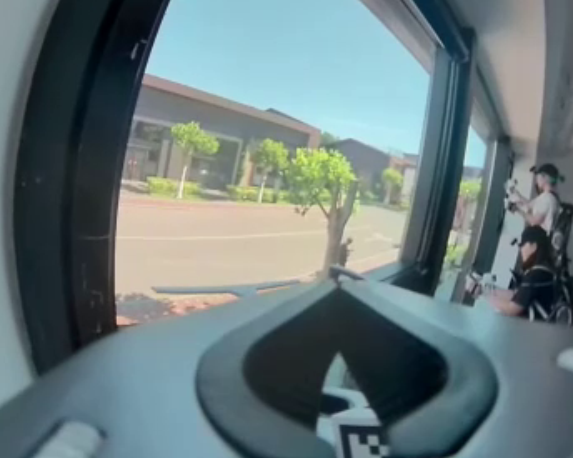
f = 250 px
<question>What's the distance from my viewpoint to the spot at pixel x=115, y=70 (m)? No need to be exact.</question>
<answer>0.16 m.</answer>
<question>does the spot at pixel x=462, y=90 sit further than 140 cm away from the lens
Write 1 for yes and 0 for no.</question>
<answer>0</answer>
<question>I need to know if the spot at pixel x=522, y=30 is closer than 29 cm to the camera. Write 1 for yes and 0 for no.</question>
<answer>0</answer>
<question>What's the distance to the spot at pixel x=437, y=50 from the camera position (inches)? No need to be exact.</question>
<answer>22 in.</answer>
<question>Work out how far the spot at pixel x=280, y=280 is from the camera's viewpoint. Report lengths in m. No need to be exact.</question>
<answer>0.54 m.</answer>
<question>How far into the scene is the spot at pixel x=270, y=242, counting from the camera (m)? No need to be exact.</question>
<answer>0.49 m.</answer>
